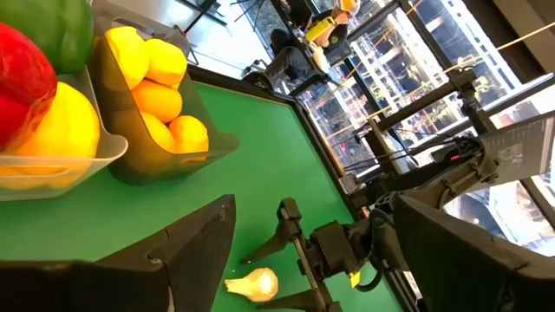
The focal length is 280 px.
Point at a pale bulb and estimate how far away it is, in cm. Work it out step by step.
Location: (255, 286)
Endpoints: (237, 293), (277, 279)
Size in the image = sqrt((277 - 237)**2 + (293 - 279)**2) = 42 px
True size ~ 5.1 cm
Depth = focal length * true size / size in the image = 280 * 5.1 / 42 = 34.0 cm
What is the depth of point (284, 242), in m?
0.368
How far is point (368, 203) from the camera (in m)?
0.795
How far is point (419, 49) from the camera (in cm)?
289.9
